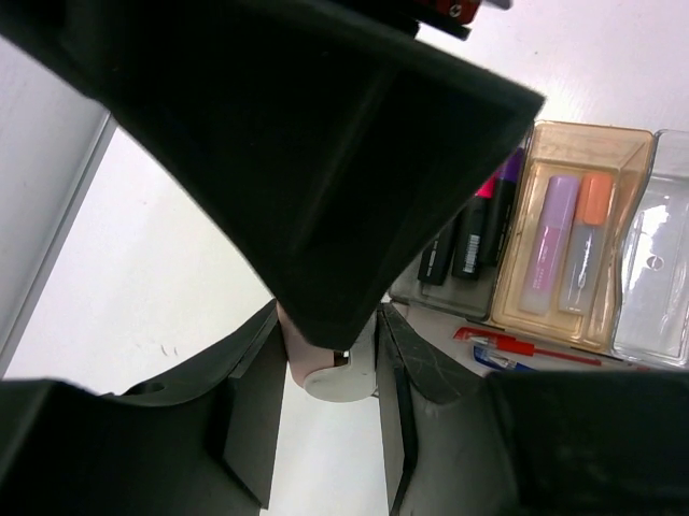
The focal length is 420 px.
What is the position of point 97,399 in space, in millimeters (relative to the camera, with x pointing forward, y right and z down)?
(42, -25, 14)

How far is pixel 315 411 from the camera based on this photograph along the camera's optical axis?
40.9 centimetres

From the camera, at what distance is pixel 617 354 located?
1.067 feet

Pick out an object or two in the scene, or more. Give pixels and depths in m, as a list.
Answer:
- pale pink eraser (324, 363): 0.144 m
- amber tray (591, 134): 0.314 m

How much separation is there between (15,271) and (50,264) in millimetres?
52

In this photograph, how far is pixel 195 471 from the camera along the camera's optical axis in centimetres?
6.3

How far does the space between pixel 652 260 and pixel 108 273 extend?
1.882ft

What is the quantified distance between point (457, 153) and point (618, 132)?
298 millimetres

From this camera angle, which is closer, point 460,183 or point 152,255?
point 460,183

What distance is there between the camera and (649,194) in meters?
0.344

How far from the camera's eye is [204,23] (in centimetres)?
6.3

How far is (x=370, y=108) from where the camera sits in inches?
2.71

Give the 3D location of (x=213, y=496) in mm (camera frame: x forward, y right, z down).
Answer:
(73, -24, 42)

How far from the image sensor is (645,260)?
338 mm

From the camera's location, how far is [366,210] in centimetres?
8.5

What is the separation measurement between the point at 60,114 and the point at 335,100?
24.81 inches

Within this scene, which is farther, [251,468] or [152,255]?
[152,255]

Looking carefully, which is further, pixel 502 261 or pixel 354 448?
pixel 354 448
